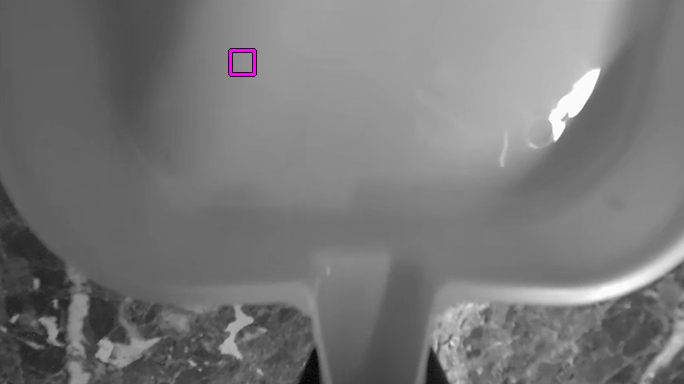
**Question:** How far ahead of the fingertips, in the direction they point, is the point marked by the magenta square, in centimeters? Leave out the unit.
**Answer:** 2.3

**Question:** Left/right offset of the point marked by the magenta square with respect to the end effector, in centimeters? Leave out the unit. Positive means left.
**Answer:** 2.6

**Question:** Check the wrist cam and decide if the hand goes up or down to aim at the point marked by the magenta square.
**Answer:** up

